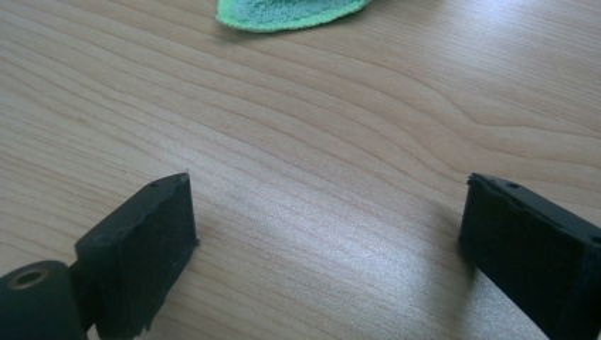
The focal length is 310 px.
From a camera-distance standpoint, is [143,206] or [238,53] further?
[238,53]

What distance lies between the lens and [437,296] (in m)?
0.09

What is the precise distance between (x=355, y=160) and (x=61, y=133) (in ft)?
0.38

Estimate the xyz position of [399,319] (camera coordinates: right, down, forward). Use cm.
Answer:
(2.8, 4.3, 8.8)

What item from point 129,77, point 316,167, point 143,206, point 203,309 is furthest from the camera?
point 129,77

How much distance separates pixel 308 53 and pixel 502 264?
0.359ft

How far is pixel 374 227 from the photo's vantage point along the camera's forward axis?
0.330 ft

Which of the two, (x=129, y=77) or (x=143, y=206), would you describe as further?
(x=129, y=77)

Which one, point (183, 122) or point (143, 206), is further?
point (183, 122)

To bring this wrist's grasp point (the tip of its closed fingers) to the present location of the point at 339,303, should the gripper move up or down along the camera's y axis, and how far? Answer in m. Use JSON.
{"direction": "down", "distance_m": 0.033}

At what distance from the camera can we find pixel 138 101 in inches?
5.00

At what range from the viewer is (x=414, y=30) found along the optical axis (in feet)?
0.48

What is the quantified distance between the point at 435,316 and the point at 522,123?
0.272 ft

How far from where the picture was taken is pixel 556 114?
12.1cm

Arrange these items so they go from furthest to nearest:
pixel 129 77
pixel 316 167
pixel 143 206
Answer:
pixel 129 77
pixel 316 167
pixel 143 206

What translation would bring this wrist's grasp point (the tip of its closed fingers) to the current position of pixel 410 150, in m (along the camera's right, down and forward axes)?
(0.032, -0.013, 0.002)

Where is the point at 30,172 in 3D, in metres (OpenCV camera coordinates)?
(-0.099, 0.001, 0.112)

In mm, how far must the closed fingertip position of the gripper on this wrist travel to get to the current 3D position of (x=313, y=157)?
11

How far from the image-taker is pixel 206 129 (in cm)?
12.0

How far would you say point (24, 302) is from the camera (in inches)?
1.85

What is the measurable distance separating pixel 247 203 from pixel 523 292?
0.259 feet

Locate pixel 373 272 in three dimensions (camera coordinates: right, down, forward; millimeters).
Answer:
(22, 32, 94)

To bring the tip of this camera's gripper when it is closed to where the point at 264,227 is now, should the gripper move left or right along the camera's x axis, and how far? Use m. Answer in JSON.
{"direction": "left", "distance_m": 0.020}

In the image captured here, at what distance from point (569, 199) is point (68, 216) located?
170 millimetres

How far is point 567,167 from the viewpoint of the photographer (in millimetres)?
110

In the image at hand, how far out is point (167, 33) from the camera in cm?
14.7

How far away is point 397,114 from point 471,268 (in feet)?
0.20
